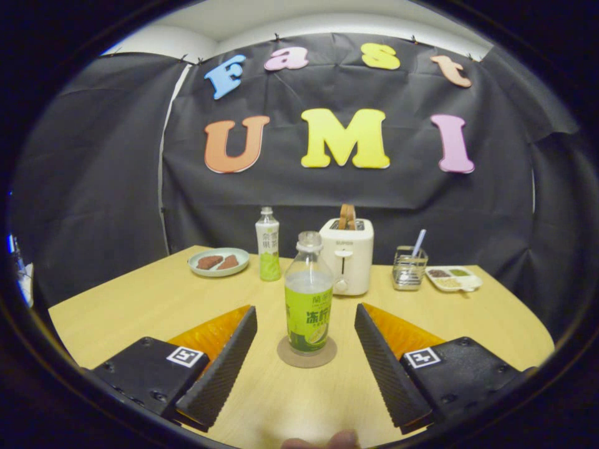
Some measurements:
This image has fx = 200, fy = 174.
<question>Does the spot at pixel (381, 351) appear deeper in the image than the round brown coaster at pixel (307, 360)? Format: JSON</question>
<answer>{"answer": false}</answer>
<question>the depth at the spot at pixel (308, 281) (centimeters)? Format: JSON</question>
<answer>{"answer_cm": 22.8}</answer>
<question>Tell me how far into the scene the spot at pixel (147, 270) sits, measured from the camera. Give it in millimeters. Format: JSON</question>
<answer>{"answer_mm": 518}</answer>
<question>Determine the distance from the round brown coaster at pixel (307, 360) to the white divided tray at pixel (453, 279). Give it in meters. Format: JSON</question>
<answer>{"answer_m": 0.460}</answer>
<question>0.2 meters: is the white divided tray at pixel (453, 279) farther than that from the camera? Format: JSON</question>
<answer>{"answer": true}</answer>
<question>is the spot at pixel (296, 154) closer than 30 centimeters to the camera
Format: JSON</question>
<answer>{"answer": false}</answer>
